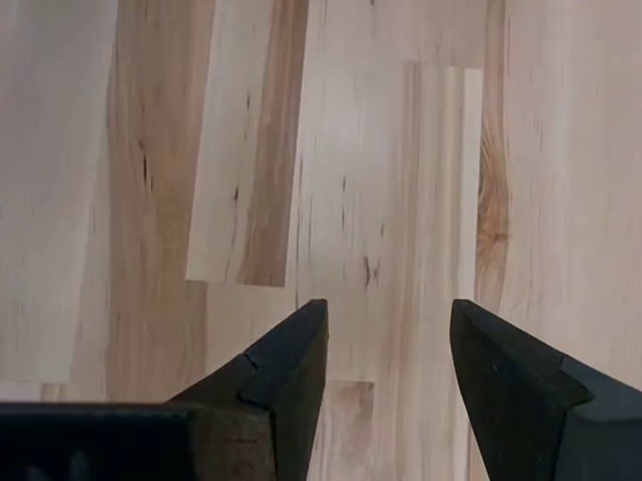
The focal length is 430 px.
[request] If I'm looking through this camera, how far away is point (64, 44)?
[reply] roughly 209 mm
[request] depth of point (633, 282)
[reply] roughly 199 mm
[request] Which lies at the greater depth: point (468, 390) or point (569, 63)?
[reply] point (569, 63)
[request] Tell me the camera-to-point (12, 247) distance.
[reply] roughly 200 mm
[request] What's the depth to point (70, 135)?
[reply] roughly 205 mm
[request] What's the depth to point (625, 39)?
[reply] roughly 210 mm
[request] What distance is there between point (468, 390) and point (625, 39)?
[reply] roughly 220 mm
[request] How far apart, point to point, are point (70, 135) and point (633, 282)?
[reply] roughly 274 mm
